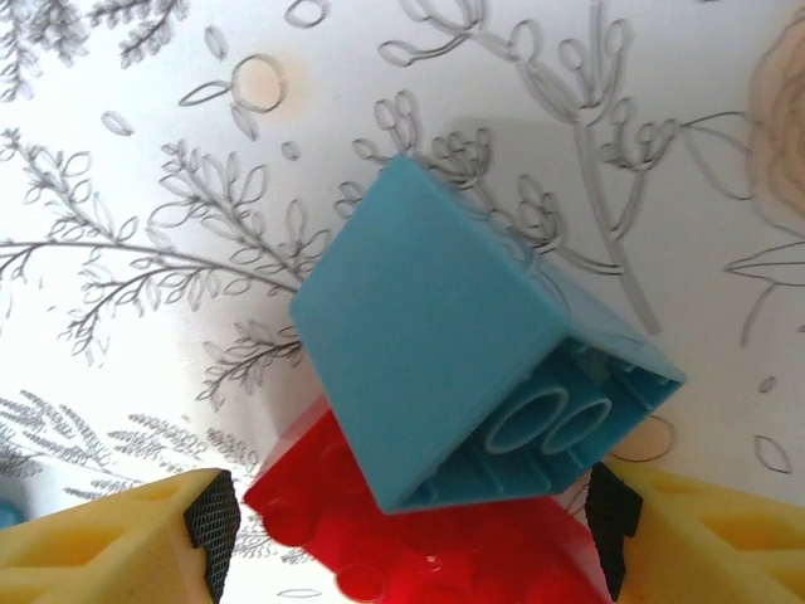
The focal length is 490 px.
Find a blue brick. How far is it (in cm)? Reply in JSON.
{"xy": [440, 340], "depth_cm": 6.2}
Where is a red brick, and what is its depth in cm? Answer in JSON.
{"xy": [428, 548], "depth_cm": 8.2}
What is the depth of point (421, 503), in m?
0.062
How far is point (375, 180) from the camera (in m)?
0.078
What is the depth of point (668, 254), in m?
0.082
